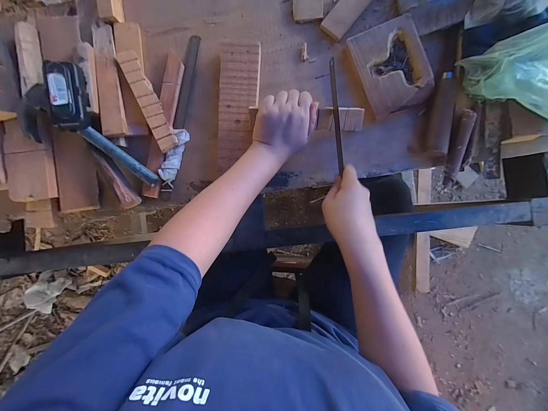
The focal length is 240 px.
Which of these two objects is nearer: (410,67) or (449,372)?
(410,67)

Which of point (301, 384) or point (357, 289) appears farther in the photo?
point (357, 289)

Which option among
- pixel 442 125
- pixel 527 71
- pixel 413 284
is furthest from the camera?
pixel 413 284

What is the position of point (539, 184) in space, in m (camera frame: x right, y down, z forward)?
(0.468, -0.038, 0.422)

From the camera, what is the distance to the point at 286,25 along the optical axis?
43.1cm

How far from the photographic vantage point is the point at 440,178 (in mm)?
1046

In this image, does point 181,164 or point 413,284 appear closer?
point 181,164

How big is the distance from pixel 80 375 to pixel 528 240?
1.52 metres

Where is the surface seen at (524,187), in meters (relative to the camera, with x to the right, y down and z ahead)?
(0.466, -0.033, 0.445)

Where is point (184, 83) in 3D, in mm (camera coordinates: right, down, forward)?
(-164, -223, 438)

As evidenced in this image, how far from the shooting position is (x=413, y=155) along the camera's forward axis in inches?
16.13

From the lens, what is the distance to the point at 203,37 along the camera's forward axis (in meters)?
0.44

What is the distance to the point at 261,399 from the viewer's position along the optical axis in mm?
177

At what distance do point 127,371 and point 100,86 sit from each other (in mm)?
455

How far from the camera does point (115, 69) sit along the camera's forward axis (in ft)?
1.38

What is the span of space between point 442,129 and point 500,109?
0.10 m

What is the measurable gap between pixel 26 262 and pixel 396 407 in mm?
634

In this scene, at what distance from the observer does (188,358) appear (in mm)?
197

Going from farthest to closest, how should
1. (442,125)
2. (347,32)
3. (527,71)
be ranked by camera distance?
(347,32) > (442,125) > (527,71)

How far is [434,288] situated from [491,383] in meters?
0.50

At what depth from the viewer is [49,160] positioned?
1.356 feet

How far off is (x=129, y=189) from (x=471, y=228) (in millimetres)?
1259

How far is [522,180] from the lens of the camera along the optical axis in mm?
444
